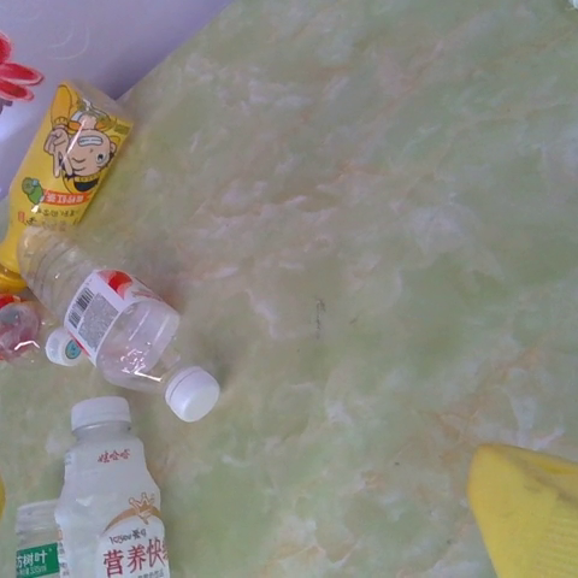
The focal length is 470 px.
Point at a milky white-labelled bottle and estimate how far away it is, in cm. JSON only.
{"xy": [123, 325], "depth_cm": 30.7}
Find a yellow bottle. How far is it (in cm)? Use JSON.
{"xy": [83, 131], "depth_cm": 37.9}
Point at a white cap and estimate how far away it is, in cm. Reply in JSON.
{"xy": [193, 388], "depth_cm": 28.4}
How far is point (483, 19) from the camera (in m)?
0.277
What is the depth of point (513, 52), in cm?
26.3
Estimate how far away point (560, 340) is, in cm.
22.0
